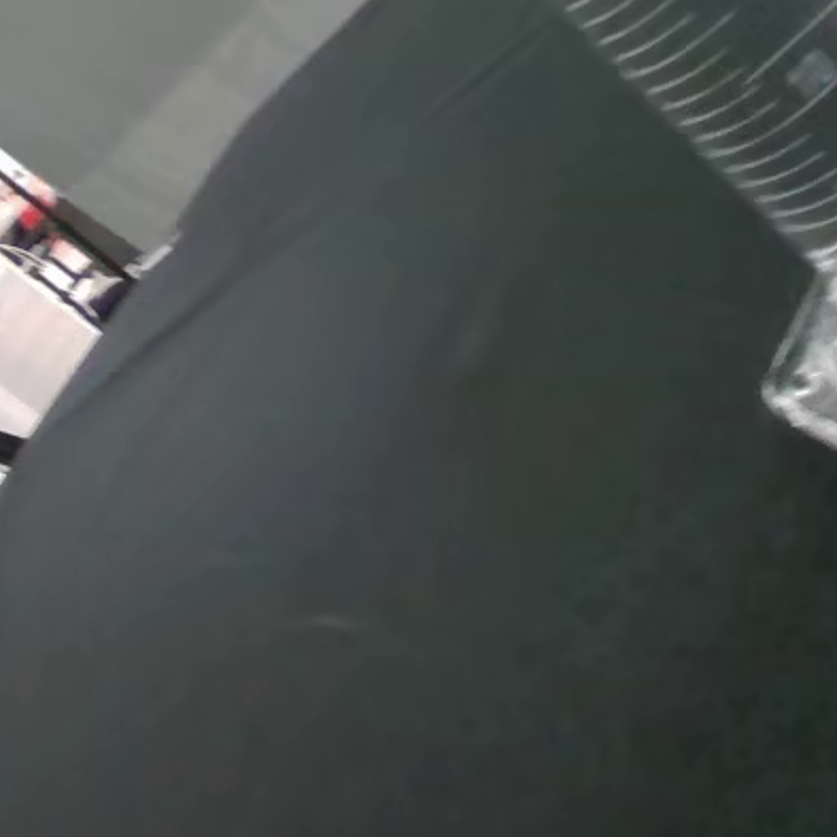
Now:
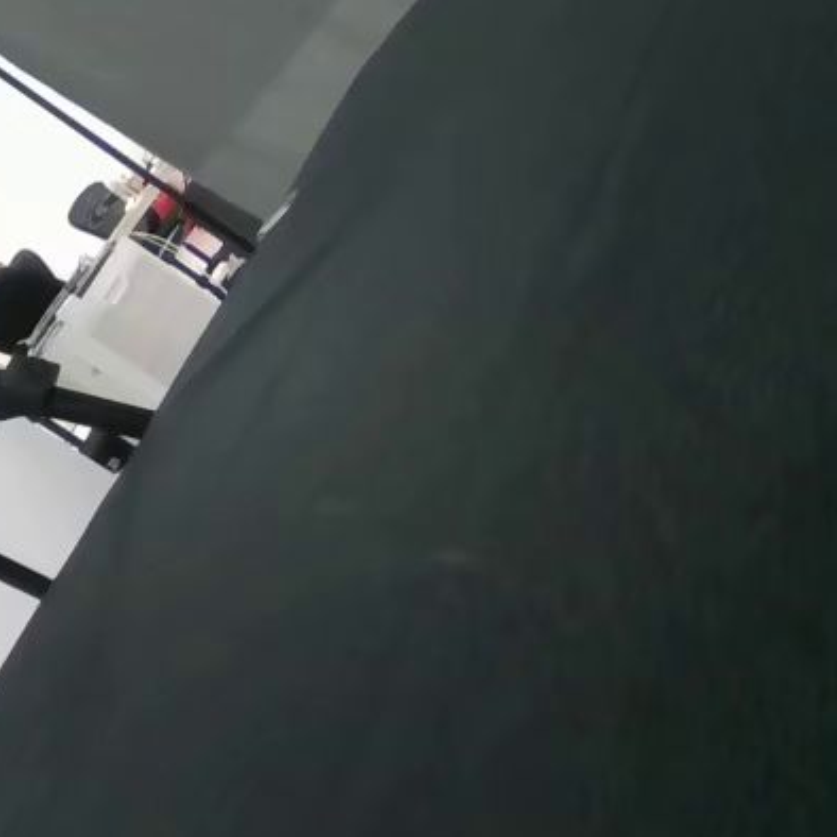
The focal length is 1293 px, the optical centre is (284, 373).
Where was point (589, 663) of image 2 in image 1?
[459, 732]
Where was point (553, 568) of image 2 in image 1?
[429, 642]
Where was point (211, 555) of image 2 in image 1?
[89, 594]
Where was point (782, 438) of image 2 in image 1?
[632, 548]
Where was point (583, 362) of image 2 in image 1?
[461, 452]
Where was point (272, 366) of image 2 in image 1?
[155, 410]
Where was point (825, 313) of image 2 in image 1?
[672, 441]
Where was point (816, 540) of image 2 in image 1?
[656, 641]
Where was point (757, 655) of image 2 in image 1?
[603, 736]
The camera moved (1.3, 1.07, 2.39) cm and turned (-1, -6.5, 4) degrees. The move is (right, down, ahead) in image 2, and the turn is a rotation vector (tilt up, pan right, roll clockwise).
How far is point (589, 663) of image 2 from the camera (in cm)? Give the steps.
Same point in image 1: (459, 732)
Lens distortion: small
With the camera's turn undone = (459, 732) rotated by (1, 6.5, -4) degrees = (635, 697)
Disparity in x = 635 - 589 = 46 px
Pixels from centre = 635 - 284 = 351 px
Depth = (focal length * move right - pixels from centre * move ahead) / disparity = (1293 * 1.3 - 351 * 2.39) / 46 = (1680.9 - 838.89) / 46 = 842.01 / 46 = 18.3 cm
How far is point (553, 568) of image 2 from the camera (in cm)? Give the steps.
Same point in image 1: (429, 642)
Lens distortion: small
With the camera's turn undone = (429, 642) rotated by (1, 6.5, -4) degrees = (597, 608)
Disparity in x = 597 - 553 = 44 px
Pixels from centre = 597 - 284 = 313 px
Depth = (focal length * move right - pixels from centre * move ahead) / disparity = (1293 * 1.3 - 313 * 2.39) / 44 = (1680.9 - 748.07) / 44 = 932.83 / 44 = 21.2 cm
